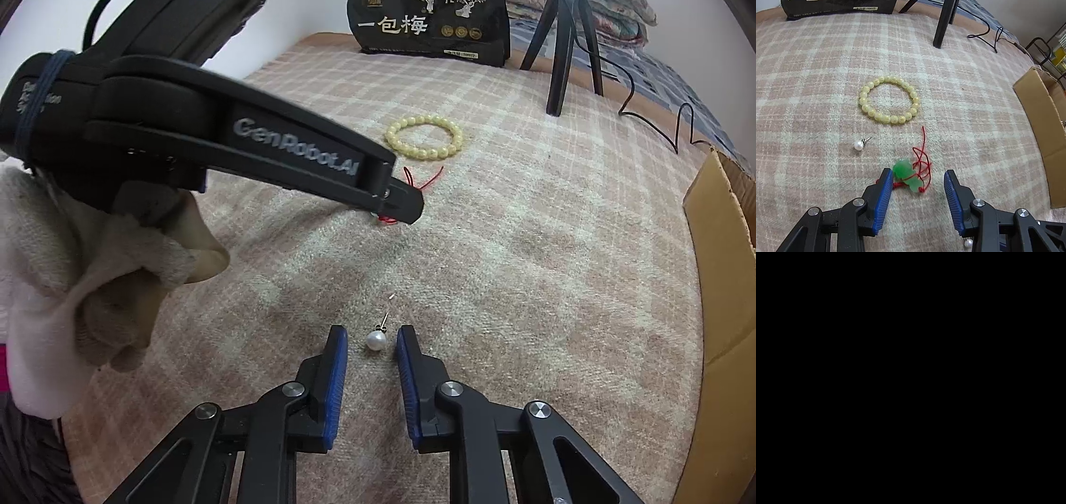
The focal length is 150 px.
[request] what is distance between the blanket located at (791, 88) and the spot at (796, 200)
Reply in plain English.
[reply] Between the blanket located at (791, 88) and the spot at (796, 200), the distance is 111 millimetres.
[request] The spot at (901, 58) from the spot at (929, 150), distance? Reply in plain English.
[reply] The vector from the spot at (901, 58) to the spot at (929, 150) has a length of 121 millimetres.
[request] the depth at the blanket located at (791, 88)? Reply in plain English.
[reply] The blanket located at (791, 88) lies at roughly 125 millimetres from the camera.
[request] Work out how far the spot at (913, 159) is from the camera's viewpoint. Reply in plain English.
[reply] The scene depth at the spot at (913, 159) is 132 millimetres.
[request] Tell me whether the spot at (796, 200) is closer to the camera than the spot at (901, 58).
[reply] Yes
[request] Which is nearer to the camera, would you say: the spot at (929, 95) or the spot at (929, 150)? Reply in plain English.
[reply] The spot at (929, 95) and the spot at (929, 150) differ in depth, and the closer of them is the spot at (929, 150).
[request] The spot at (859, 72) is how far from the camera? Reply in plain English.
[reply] Looking through the camera, the spot at (859, 72) is about 158 millimetres away.
